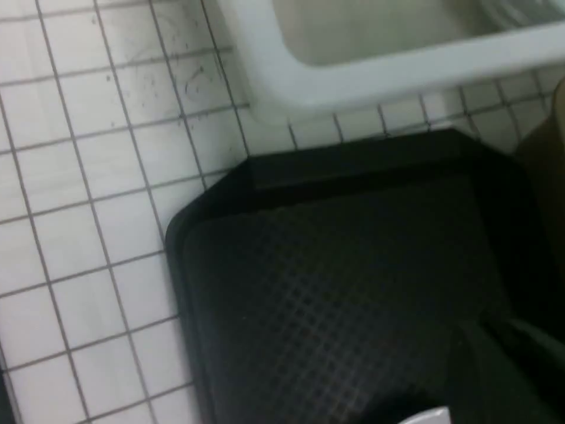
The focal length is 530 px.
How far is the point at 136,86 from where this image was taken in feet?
1.316

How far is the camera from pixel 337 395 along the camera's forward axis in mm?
392

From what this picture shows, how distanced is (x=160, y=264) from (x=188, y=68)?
0.151 meters

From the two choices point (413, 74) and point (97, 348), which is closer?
point (413, 74)

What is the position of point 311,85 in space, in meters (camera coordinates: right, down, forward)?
(0.015, -0.064, 0.273)

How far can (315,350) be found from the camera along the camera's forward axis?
0.393 metres

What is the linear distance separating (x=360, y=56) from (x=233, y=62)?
0.107 metres

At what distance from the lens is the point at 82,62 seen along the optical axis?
1.296ft

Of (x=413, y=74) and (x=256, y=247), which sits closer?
(x=413, y=74)

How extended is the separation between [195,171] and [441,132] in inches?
7.73

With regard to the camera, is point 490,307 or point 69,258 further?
point 490,307

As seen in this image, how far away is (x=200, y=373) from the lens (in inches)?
14.49

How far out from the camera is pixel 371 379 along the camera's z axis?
40.0 centimetres

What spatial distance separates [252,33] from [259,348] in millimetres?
218

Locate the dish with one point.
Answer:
[428, 416]

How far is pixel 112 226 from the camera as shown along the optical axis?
0.378m

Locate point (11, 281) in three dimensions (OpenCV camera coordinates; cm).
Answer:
(-17.8, 4.6, 35.6)

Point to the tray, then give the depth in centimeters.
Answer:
(332,283), 40.6 centimeters

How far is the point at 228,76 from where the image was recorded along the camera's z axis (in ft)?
1.374
